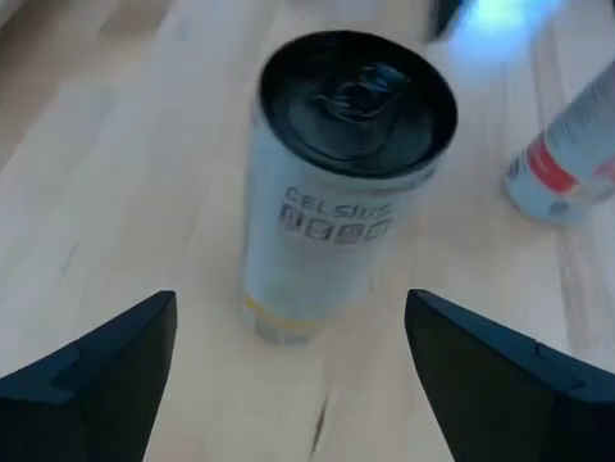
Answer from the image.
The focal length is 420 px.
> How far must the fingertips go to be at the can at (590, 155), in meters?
I'd put it at 0.227 meters.
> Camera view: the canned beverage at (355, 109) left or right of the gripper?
Easy: right.
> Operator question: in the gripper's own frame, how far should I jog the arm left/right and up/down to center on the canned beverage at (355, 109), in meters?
You'd move 0.020 meters right and 0.049 meters up.
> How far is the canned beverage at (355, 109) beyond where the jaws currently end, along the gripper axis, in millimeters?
Around 23 millimeters forward.
